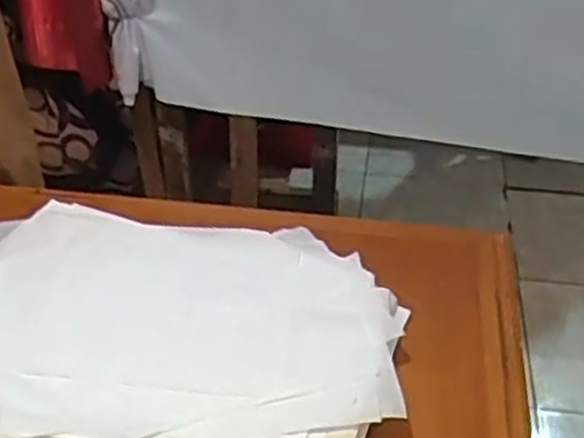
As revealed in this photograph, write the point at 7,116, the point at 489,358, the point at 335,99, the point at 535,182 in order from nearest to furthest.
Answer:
1. the point at 489,358
2. the point at 7,116
3. the point at 335,99
4. the point at 535,182

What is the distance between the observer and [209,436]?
64.2cm

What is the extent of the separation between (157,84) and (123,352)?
579mm

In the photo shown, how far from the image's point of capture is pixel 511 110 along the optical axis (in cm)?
116.3

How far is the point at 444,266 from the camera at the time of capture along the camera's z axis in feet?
2.721

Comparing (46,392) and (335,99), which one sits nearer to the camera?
(46,392)

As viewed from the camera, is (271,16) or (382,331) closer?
(382,331)

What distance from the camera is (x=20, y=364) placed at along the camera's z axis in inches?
27.42

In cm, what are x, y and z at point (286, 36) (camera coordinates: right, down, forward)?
(-0.8, -24.3, 104.0)

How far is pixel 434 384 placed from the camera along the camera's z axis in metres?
0.712

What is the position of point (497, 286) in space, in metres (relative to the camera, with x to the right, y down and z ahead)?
(0.208, 0.068, 0.809)

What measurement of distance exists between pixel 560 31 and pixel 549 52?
0.145 ft

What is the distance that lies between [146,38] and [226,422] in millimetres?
668

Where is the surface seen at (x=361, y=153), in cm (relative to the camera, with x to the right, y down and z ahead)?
(20.8, -19.7, 235.0)

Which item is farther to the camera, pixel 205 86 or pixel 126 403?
pixel 205 86

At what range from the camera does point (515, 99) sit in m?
1.139

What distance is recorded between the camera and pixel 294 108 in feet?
3.880

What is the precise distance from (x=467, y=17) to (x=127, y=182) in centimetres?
125.7

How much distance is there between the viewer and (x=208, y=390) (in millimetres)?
679

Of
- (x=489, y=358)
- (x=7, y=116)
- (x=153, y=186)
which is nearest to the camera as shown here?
(x=489, y=358)

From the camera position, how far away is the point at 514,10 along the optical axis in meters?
0.932

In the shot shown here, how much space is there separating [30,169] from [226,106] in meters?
0.315

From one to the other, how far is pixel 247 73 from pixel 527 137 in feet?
1.456
